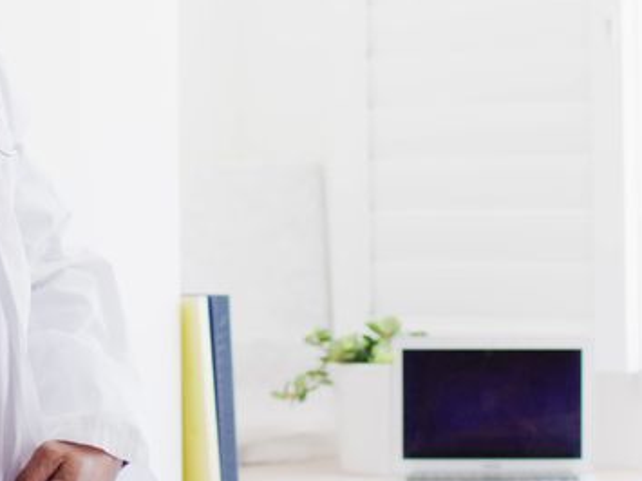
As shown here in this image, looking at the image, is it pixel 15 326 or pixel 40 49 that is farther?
pixel 40 49

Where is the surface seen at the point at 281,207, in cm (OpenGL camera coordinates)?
(-7, 6, -340)

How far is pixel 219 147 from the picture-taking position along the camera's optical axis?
139 inches

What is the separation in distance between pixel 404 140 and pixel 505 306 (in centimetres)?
33

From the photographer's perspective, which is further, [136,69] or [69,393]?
[136,69]

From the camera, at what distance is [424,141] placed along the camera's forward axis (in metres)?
3.36

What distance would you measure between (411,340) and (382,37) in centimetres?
60

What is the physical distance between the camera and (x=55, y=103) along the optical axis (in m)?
2.54

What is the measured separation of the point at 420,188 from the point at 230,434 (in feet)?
2.24

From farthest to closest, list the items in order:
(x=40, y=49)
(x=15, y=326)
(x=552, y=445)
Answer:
(x=552, y=445) → (x=40, y=49) → (x=15, y=326)

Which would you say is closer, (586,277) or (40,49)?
(40,49)

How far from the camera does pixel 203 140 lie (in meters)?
3.47

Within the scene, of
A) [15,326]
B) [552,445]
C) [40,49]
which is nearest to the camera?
[15,326]

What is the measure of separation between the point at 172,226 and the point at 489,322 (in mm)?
750

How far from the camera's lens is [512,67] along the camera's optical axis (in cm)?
332

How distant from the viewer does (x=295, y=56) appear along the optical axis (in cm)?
353

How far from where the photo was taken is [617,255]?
127 inches

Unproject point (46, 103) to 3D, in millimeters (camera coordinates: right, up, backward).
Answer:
(-357, 177, -2521)

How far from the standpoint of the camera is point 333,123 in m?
3.44

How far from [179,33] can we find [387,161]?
425 mm

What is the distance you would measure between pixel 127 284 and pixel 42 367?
109 centimetres

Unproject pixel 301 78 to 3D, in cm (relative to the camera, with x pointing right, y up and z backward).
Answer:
(-4, 29, -353)

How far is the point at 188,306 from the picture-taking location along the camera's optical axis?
2802 millimetres
